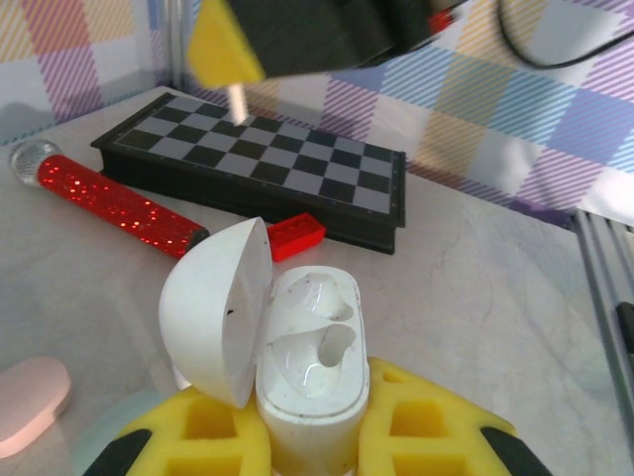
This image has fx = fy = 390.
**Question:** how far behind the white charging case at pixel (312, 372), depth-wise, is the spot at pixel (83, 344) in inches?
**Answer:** 8.8 in

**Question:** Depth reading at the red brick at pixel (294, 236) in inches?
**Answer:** 15.7 in

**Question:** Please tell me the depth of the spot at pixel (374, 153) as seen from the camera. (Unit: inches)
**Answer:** 21.0 in

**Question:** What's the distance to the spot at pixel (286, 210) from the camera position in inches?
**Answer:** 17.0 in

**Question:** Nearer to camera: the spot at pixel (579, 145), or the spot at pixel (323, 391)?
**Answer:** The spot at pixel (323, 391)

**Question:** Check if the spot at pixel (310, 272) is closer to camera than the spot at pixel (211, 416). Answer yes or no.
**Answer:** No

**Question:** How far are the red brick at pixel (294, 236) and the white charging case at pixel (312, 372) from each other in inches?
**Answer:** 13.1 in

